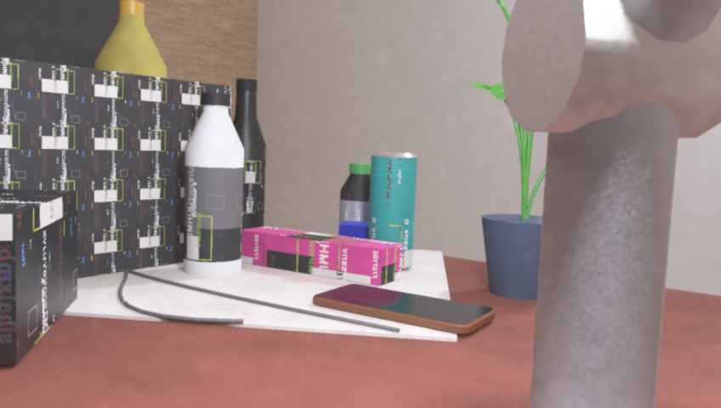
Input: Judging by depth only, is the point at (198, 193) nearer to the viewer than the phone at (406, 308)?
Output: No.
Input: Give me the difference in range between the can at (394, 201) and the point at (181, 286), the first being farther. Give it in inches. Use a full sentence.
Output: The distance from the camera to the can at (394, 201) exceeds that to the point at (181, 286) by 4.2 in.
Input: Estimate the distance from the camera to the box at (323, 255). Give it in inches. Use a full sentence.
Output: The camera sees the box at (323, 255) at a depth of 27.1 in.
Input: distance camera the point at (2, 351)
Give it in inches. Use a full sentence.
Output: Relative to the camera, the point at (2, 351) sits at a depth of 15.5 in.
